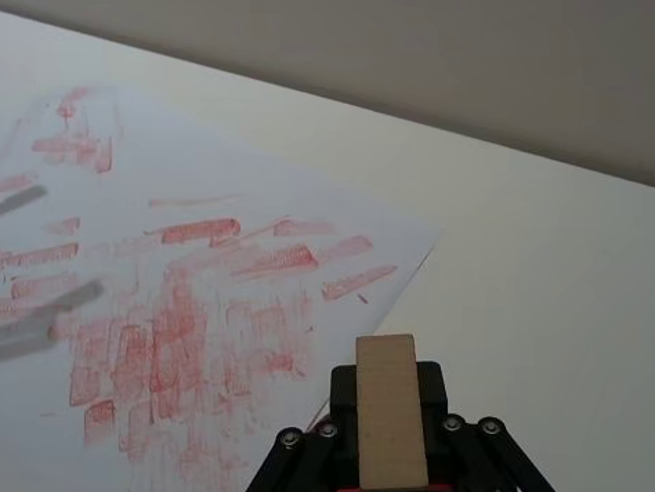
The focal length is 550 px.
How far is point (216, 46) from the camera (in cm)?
40.1
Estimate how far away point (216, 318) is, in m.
0.267
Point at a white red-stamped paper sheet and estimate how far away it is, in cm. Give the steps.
Position in the image: (242, 268)
Edges: (6, 458), (231, 139)
Size in pixels = √((231 - 6)² + (458 - 139)²) = 390 px
Actual size ≈ 21.0 cm
Depth = focal length × actual size / size in pixels = 550 × 21.0 / 390 = 29.6 cm
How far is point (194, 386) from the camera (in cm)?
24.4
